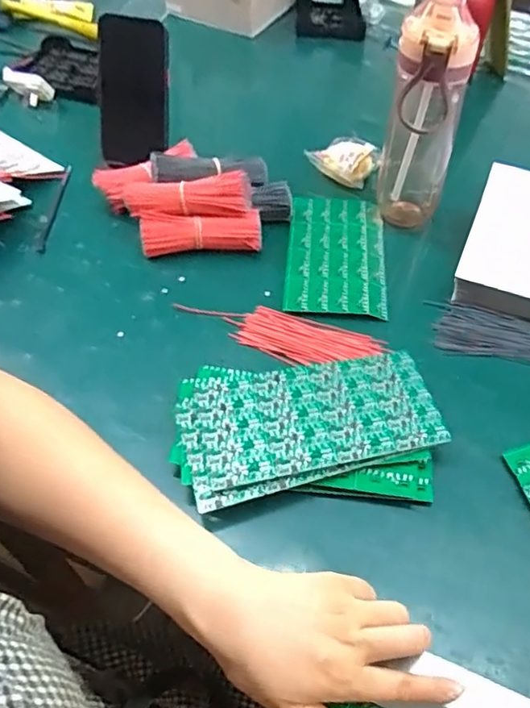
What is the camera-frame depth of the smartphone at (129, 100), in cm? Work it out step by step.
Edge pixels: (133, 16), (132, 165)
Actual size parallel to the image plane ~ 16.9 cm
Apparent size = sqrt((133 - 132)**2 + (165 - 16)**2) = 149 px
Focal length ~ 570 px
Depth = focal length * actual size / apparent size = 570 * 16.9 / 149 = 64.7 cm
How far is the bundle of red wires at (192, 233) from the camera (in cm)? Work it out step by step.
Edge pixels: (140, 236), (261, 229)
Actual size parallel to the image plane ~ 12.8 cm
Apparent size = sqrt((261 - 140)**2 + (236 - 229)**2) = 121 px
Depth = focal length * actual size / apparent size = 570 * 12.8 / 121 = 60.3 cm
